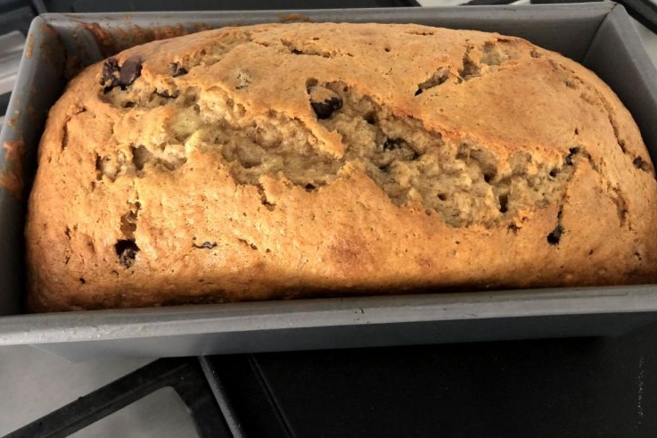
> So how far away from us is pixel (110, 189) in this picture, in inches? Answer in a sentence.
Pixel (110, 189) has a depth from the camera of 12.3 inches.
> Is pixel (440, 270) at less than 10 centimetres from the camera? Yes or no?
no
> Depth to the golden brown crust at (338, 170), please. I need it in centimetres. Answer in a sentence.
In this image, the depth of the golden brown crust at (338, 170) is roughly 31.0 centimetres.
